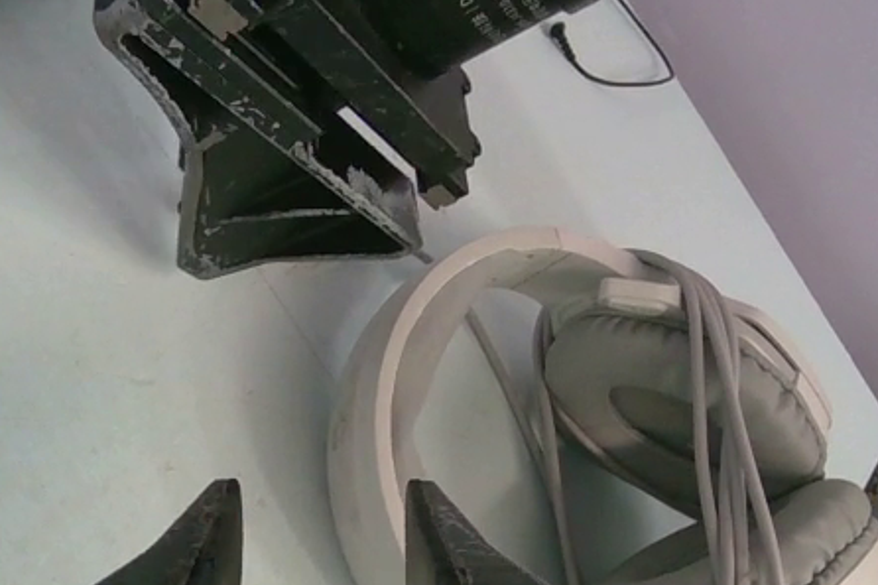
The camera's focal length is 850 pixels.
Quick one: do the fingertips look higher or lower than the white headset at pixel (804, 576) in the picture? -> higher
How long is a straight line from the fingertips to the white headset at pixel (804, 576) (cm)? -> 18.4
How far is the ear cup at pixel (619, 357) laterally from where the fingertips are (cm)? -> 10.5 right
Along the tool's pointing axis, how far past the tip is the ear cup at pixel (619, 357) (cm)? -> 12.5
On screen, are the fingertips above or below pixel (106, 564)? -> above
